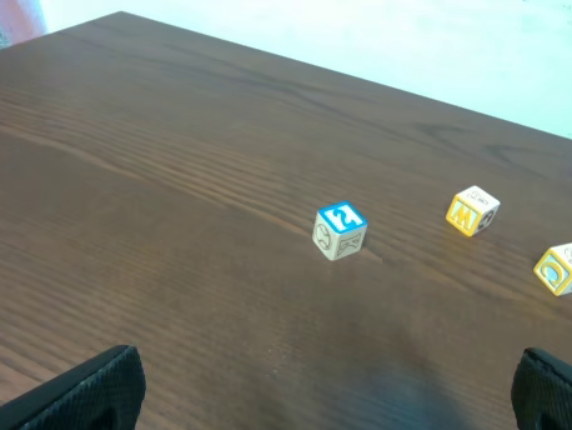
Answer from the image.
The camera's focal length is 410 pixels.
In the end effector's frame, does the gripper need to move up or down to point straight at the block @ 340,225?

down

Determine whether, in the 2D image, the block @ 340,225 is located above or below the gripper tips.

above

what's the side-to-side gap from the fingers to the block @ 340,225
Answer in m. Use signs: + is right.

+0.011

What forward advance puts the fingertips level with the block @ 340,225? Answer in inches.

7.9

